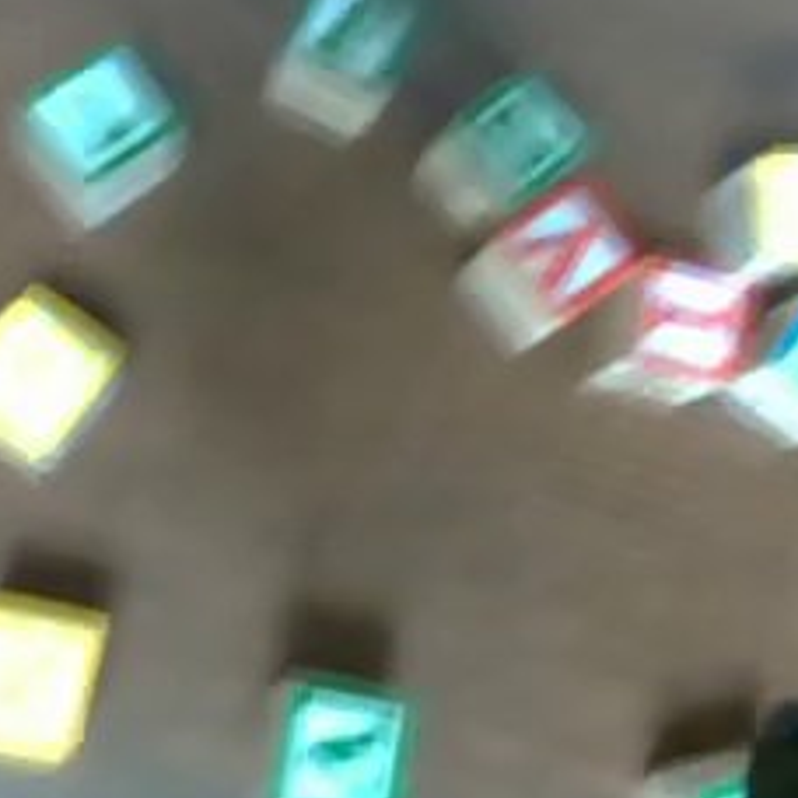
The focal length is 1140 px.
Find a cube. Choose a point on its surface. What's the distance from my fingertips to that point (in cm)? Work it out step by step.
Where the fingertips would meet: pixel (305, 767), depth ≈ 9.5 cm
Cube: pixel (33, 642), depth ≈ 25.9 cm
Ahead = object depth − fingertip depth = 25.9 − 9.5 = 16.4 cm
Right of the fingertips ≈ -6.4 cm
Down from the fingertips ≈ 2.9 cm
Straight-line distance = √(ahead² + right² + down²) = √(16.4² + (-6.4)² + 2.9²) = 17.8 cm
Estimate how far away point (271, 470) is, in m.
0.306
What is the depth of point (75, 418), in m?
0.274
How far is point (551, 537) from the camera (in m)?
0.314
